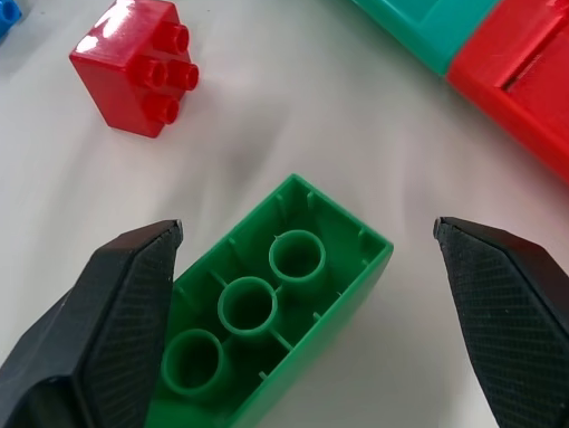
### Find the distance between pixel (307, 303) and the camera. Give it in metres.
About 0.106 metres.

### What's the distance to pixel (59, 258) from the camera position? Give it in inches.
About 5.4 inches.

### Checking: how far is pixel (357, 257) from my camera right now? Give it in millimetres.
About 106 millimetres.

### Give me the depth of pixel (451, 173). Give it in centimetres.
About 14.3 centimetres.

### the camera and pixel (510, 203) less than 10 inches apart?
Yes.

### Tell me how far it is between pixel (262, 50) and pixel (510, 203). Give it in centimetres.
About 10.5 centimetres.

